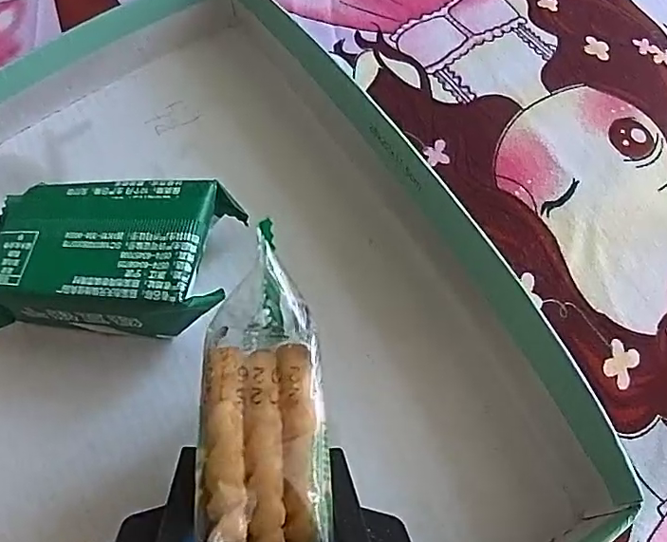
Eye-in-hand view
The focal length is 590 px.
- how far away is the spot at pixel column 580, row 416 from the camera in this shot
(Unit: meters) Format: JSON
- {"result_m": 0.128}
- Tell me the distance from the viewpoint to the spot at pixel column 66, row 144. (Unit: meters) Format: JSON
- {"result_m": 0.201}
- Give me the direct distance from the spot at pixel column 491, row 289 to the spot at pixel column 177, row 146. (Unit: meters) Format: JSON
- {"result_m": 0.116}
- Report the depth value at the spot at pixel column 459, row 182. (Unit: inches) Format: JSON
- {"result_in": 7.2}
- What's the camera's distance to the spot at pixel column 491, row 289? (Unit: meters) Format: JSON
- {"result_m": 0.146}
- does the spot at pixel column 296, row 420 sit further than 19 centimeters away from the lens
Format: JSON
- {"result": false}
